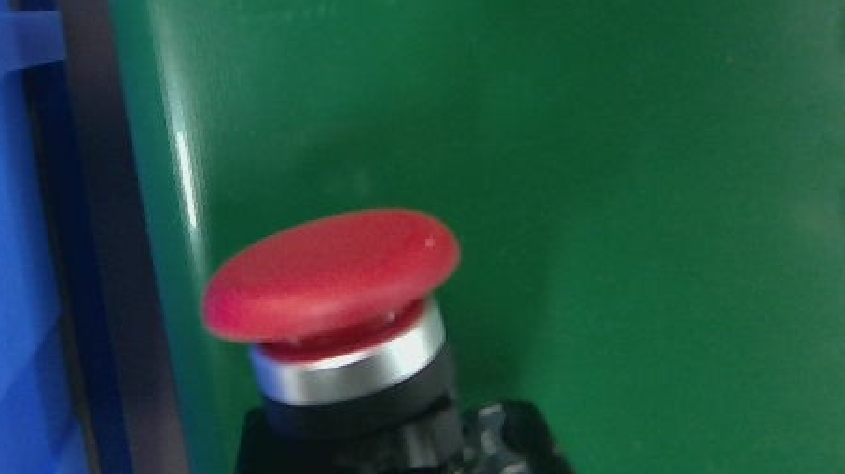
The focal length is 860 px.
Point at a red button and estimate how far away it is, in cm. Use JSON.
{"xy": [336, 275], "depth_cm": 13.7}
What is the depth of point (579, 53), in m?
0.175
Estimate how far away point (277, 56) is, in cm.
17.2
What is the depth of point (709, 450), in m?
0.189
